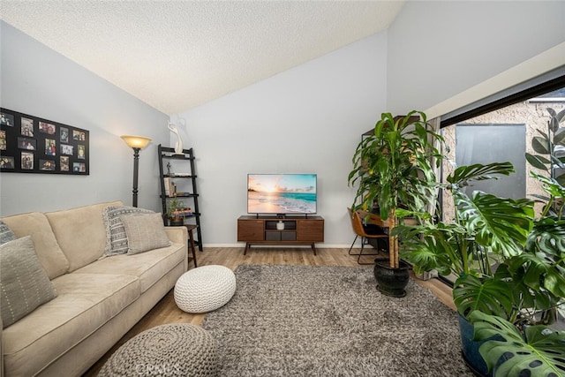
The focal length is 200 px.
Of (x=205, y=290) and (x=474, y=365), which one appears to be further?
(x=205, y=290)

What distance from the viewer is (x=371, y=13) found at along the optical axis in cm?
284

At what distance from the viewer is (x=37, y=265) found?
3.77 ft

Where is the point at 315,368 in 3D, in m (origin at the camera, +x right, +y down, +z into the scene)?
(0.20, 1.07, 1.21)

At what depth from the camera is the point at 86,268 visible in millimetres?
1612

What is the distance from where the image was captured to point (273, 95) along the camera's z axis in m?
3.48

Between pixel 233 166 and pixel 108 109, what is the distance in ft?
5.70

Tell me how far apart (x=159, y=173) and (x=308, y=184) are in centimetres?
237

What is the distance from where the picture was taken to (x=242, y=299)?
74.8 inches

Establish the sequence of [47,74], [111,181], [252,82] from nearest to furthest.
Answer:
[47,74] < [111,181] < [252,82]

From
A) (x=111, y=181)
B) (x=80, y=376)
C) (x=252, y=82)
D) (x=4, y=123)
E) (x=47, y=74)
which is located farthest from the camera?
(x=252, y=82)

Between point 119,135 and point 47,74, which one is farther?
point 119,135

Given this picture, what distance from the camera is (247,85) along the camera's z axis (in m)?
3.44

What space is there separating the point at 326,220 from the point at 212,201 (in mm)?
2012

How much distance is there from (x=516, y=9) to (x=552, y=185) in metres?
1.56

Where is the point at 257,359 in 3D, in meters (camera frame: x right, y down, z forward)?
(-0.16, 1.07, 1.26)

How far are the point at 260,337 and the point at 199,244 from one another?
223cm

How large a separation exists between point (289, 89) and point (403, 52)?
5.82 ft

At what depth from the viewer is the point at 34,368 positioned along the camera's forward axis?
87 cm

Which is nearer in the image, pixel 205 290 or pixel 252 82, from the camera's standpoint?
pixel 205 290

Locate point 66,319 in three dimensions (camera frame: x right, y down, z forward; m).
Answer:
(-1.08, 0.66, 1.02)

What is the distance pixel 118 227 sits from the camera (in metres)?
1.92

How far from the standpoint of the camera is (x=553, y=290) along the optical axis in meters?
0.79
